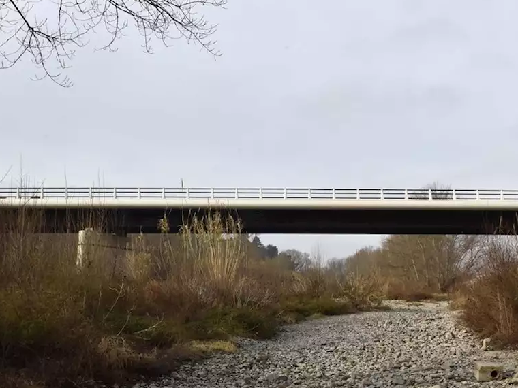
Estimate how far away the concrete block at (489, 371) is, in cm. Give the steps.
Edge pixels: (473, 372), (504, 372)
Actual size ~ 31.8 cm
Size in the image = 504 - 473 = 31 px
Focal length ~ 540 px
Depth = focal length * actual size / size in the image = 540 * 31.8 / 31 = 553.9 cm
